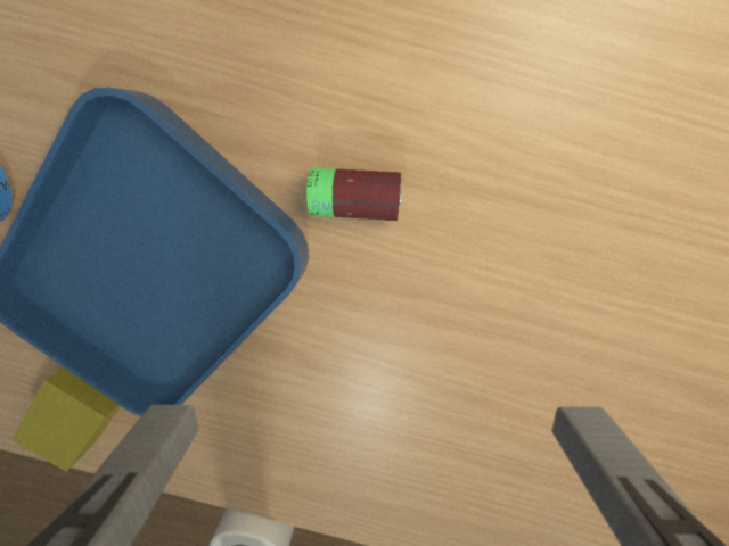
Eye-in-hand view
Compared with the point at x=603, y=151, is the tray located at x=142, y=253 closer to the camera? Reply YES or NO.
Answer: NO
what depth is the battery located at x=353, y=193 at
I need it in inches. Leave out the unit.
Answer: 9.1
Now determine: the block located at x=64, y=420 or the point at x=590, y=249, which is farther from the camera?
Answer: block located at x=64, y=420
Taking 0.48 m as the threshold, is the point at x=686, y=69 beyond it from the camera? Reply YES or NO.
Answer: NO
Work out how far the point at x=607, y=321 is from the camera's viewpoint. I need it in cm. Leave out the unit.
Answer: 28.3
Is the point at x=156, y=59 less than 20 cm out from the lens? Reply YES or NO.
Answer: NO
